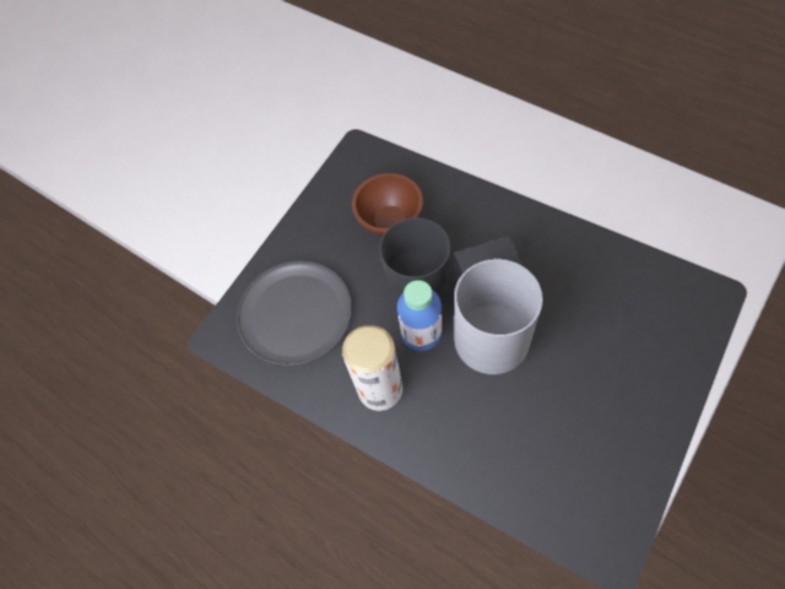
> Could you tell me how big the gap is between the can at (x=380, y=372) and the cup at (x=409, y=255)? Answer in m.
0.095
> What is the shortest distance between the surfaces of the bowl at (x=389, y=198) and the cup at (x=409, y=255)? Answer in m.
0.006
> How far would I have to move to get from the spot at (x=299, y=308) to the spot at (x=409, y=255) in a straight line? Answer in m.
0.160
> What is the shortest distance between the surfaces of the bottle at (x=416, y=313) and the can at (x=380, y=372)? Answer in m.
0.039
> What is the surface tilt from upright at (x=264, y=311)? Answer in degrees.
90
